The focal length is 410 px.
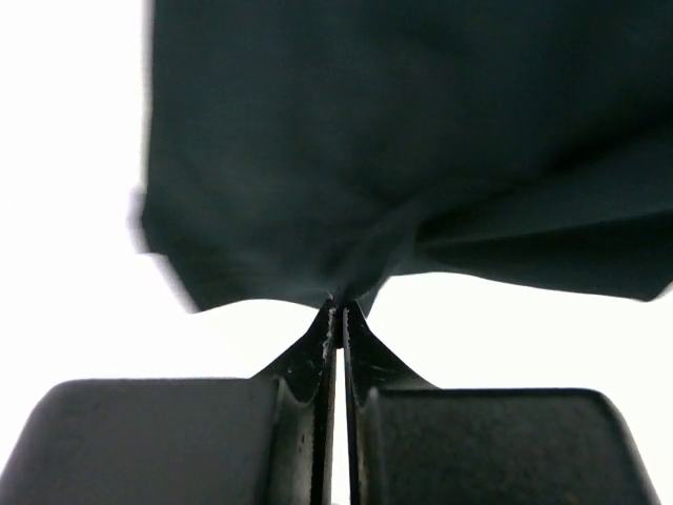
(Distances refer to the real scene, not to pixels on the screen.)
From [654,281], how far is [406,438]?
16.8cm

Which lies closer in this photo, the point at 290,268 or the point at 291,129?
the point at 291,129

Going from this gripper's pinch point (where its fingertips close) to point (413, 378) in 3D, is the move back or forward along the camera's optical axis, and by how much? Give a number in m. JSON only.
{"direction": "back", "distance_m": 0.067}

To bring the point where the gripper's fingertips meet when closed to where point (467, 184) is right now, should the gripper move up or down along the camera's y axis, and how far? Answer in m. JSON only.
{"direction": "up", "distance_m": 0.048}

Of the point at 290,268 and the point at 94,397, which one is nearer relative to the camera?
the point at 94,397

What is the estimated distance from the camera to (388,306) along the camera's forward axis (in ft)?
0.79

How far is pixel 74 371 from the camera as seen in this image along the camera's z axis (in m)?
0.32

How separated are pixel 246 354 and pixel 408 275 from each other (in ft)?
0.63

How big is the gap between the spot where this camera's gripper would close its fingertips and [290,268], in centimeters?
9.7

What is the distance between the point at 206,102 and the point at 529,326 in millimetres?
192

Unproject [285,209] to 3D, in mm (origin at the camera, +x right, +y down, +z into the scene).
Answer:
(-30, -24, 221)

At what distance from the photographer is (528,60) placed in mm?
142

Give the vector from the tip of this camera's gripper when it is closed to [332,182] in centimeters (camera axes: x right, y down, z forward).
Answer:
(-0.3, -5.3, 5.1)

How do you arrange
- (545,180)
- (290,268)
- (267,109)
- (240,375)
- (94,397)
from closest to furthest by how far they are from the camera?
(94,397), (545,180), (267,109), (290,268), (240,375)

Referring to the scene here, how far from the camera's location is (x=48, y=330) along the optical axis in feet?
1.02

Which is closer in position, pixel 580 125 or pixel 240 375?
pixel 580 125

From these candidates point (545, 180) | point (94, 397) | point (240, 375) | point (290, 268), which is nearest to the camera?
point (94, 397)

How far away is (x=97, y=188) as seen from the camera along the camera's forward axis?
0.35 m

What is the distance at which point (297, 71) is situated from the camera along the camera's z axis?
0.582ft

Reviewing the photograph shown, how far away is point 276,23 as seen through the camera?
170 millimetres

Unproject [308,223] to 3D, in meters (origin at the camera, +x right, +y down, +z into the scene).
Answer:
(-0.018, -0.016, 0.220)

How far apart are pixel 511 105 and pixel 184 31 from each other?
0.15m

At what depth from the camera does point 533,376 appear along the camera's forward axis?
0.20m

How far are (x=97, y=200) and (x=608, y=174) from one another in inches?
14.58

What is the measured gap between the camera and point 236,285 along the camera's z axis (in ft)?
0.91

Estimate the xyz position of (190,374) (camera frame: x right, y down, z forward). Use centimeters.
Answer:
(-14.1, 11.1, 38.1)

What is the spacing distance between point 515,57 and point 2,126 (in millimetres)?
368
